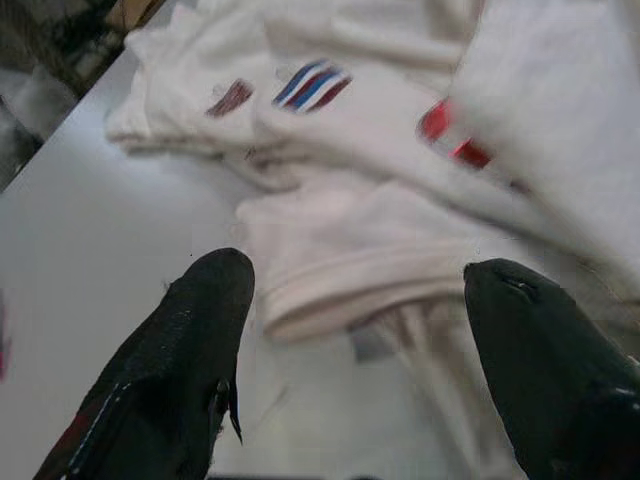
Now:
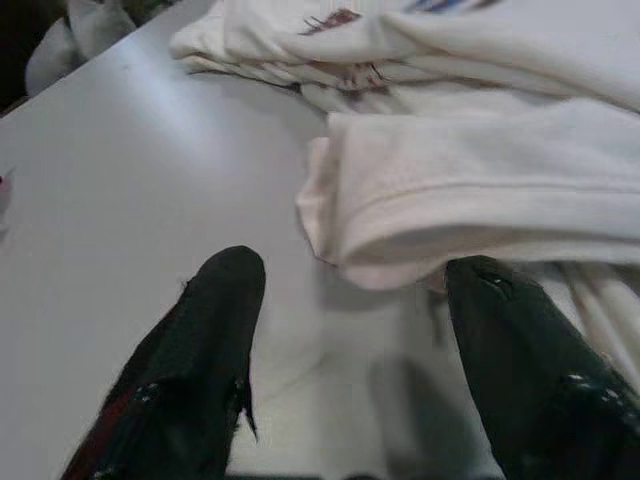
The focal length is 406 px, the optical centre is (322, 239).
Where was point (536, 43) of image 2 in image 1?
[350, 142]
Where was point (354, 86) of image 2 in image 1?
[257, 158]
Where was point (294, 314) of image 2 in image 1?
[249, 362]
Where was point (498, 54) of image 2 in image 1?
[333, 148]
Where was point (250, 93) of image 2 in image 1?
[182, 168]
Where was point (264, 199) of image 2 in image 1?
hidden
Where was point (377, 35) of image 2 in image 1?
[257, 127]
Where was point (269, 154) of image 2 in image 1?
[208, 226]
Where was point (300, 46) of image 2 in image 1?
[208, 128]
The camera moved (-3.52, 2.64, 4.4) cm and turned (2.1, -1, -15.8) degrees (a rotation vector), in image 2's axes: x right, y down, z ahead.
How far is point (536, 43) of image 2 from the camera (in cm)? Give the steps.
Same point in image 1: (350, 142)
Lens distortion: small
Corrected for the turn = (350, 142) rotated by (-2.1, 1, 15.8) degrees = (380, 169)
Shift in x = 380 − 536 = -156 px
Pixels from centre = 380 − 322 = 58 px
Depth = (focal length × move right − pixels from centre × move ahead) ÷ shift = (406 × (-3.52) − 58 × 4.4) ÷ (-156) = (-1429.12 − 255.2) ÷ (-156) = -1684.32 ÷ (-156) = 10.8 cm
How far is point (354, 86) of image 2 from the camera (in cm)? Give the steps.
Same point in image 1: (257, 158)
Lens distortion: small
Corrected for the turn = (257, 158) rotated by (-2.1, 1, 15.8) degrees = (287, 160)
Shift in y = 160 − 86 = 74 px
Pixels from centre = 160 − 239 = -79 px
Depth = (focal length × move down − pixels from centre × move ahead) ÷ shift = (406 × 2.64 − (-79) × 4.4) ÷ 74 = (1071.84 − (-347.6)) ÷ 74 = 1419.44 ÷ 74 = 19.2 cm
